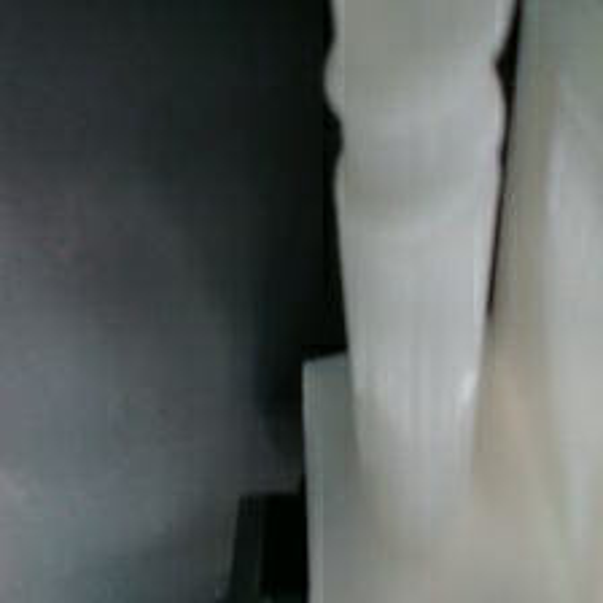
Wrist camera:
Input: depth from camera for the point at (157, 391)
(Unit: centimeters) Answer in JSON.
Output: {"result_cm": 7.6}
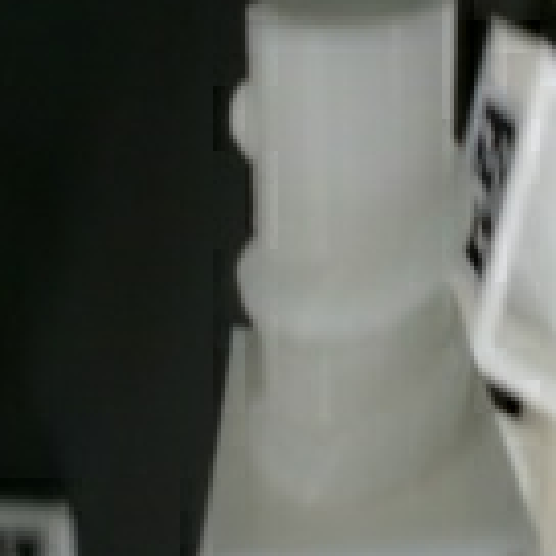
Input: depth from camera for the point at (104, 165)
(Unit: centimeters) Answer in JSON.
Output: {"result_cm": 16.1}
